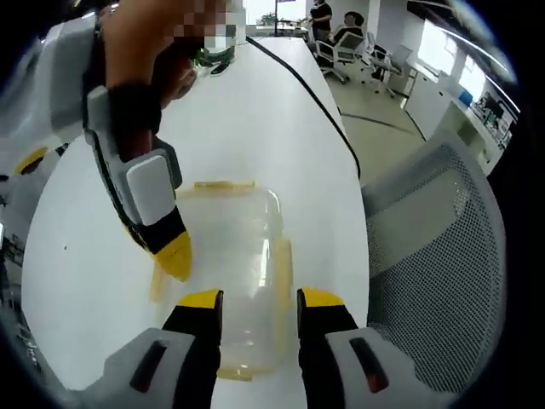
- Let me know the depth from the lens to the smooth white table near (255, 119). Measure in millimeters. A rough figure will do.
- 340mm.
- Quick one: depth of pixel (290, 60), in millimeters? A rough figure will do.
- 563mm.
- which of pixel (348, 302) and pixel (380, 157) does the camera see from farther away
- Pixel (380, 157).
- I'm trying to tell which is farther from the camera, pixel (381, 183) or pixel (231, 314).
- Pixel (381, 183).
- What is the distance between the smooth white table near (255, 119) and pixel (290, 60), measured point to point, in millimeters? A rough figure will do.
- 494mm.
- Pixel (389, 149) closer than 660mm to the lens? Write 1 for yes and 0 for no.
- 0
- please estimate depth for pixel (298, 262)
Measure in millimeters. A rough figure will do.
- 207mm.
